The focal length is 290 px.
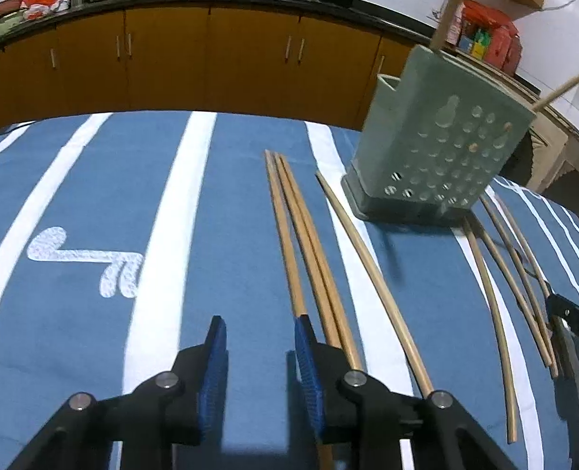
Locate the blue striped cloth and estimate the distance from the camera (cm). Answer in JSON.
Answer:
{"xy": [72, 324], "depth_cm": 12.4}

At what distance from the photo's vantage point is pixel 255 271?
177mm

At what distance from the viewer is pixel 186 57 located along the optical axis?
1052 mm

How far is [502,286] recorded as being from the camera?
0.219m

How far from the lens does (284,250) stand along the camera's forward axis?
191 millimetres

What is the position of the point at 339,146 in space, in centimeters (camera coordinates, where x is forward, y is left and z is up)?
(30.6, -5.6, 9.6)

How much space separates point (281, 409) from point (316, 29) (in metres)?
1.328

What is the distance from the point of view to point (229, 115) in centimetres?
30.8

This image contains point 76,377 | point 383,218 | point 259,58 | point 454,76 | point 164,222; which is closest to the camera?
point 76,377

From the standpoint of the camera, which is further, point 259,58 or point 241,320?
point 259,58

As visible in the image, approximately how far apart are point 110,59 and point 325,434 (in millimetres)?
1486

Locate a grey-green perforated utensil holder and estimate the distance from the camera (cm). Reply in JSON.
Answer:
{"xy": [438, 153], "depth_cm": 18.8}

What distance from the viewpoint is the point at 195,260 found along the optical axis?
17.3 cm

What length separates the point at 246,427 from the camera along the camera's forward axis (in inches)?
4.49

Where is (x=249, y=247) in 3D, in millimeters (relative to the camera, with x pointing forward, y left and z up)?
(188, 26, -8)

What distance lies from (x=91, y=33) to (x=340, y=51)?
1123mm

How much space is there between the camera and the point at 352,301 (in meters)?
0.176

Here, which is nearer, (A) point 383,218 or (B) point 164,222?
(B) point 164,222

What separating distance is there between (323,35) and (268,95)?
0.393m
